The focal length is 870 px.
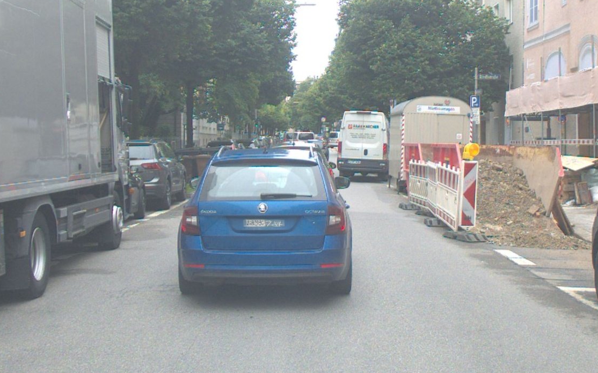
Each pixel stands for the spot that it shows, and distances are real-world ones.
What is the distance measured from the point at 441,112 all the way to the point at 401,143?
61.7 inches

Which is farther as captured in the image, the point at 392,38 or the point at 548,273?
the point at 392,38

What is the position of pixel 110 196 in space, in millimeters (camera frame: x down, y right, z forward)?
(131, -2672, 12338)

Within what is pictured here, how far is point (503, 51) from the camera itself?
41.8 m

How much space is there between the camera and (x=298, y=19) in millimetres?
37354

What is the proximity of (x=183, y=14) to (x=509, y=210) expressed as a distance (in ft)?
36.7

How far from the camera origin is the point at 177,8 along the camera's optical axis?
22.7 metres

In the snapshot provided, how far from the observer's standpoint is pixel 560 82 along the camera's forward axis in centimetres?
2604

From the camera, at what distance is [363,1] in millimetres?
39768

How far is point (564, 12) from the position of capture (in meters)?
27.9

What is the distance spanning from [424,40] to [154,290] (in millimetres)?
30733

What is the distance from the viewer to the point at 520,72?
3970 cm

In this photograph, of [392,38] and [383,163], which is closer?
[383,163]

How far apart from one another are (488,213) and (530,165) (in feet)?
7.28

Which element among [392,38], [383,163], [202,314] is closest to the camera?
[202,314]

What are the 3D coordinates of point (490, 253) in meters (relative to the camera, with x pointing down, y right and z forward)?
(0.92, 2.75, 12.51)

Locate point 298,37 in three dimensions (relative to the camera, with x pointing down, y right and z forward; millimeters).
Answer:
(-6396, -5, 38639)

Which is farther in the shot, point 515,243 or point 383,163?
point 383,163

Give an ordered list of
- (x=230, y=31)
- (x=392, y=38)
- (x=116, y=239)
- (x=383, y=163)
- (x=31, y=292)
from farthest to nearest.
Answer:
1. (x=392, y=38)
2. (x=383, y=163)
3. (x=230, y=31)
4. (x=116, y=239)
5. (x=31, y=292)

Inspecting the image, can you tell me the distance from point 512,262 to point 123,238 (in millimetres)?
5679

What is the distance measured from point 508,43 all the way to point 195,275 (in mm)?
36660

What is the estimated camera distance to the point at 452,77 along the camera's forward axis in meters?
39.0

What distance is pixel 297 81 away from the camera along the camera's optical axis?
77163 millimetres
